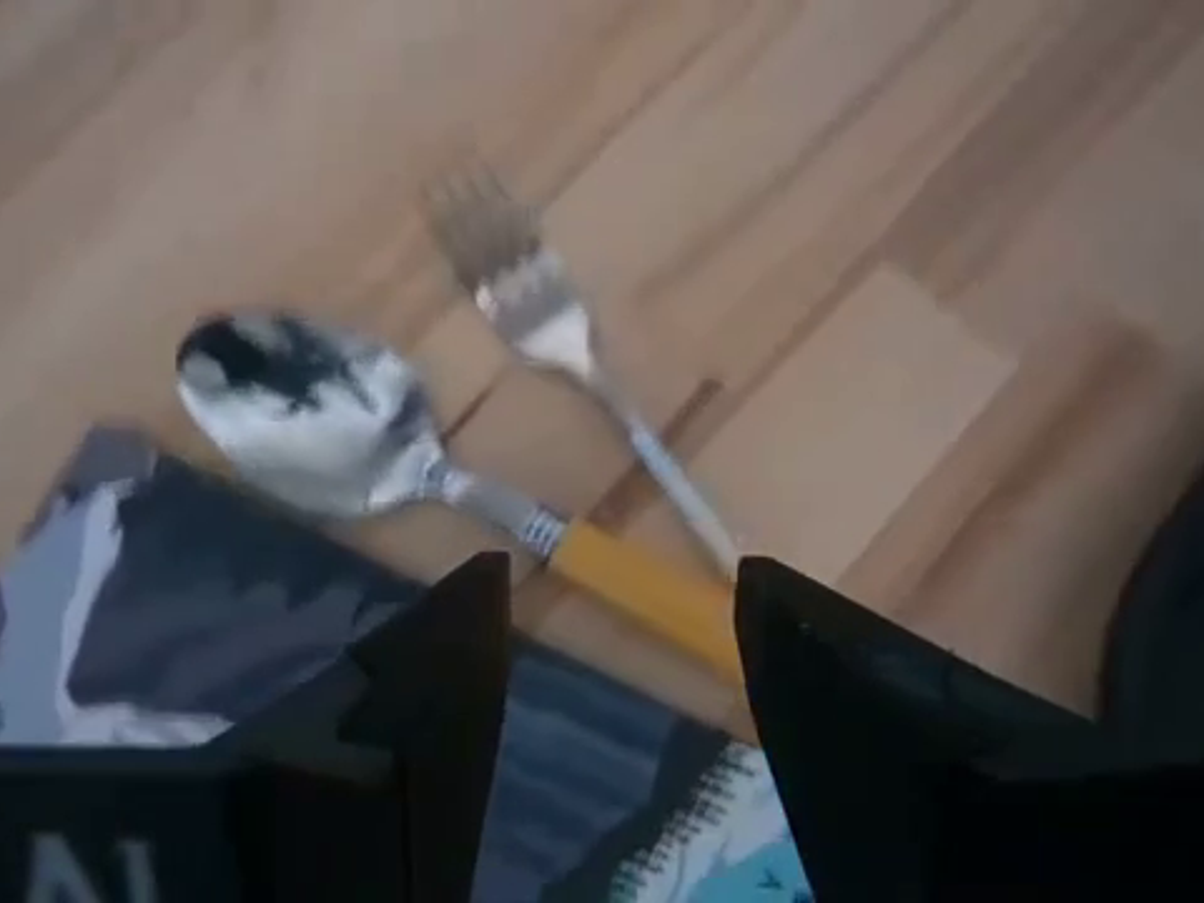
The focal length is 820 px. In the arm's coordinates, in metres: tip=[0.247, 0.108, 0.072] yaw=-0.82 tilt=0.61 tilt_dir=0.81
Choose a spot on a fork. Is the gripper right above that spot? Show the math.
Fork: at (510, 262)
Spot straight below the gripper: (625, 630)
Error right in the image ≈ -0.026 m
Error up in the image ≈ 0.088 m
Image right, in the arm's axes = (cos(yaw), sin(yaw)) = (cos(-0.82), sin(-0.82)) = (0.682, -0.731)
Image up, in the arm's axes = (-sin(yaw), cos(yaw)) = (0.731, 0.682)
Move = error right * image right + error up * image up = -0.026 * (0.682, -0.731) + 0.088 * (0.731, 0.682) = (0.047, 0.079) m
Goal = tip + move = (0.247, 0.108) + (0.047, 0.079) = (0.294, 0.187) m
Length of the move = sqrt(0.047^2 + 0.079^2) = 0.092 m
Lined up (within 0.02 m)? 0.092 >= 0.02, so no
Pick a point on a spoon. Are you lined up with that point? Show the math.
Spoon: at (294, 415)
Spot straight below the gripper: (625, 630)
Error right in the image ≈ -0.075 m
Error up in the image ≈ 0.049 m
Image right, in the arm's axes = (cos(yaw), sin(yaw)) = (cos(-0.82), sin(-0.82)) = (0.682, -0.731)
Image up, in the arm's axes = (-sin(yaw), cos(yaw)) = (0.731, 0.682)
Move = error right * image right + error up * image up = -0.075 * (0.682, -0.731) + 0.049 * (0.731, 0.682) = (-0.015, 0.088) m
Goal = tip + move = (0.247, 0.108) + (-0.015, 0.088) = (0.232, 0.196) m
Length of the move = sqrt((-0.015)^2 + 0.088^2) = 0.089 m
Lined up (within 0.02 m)? 0.089 >= 0.02, so no
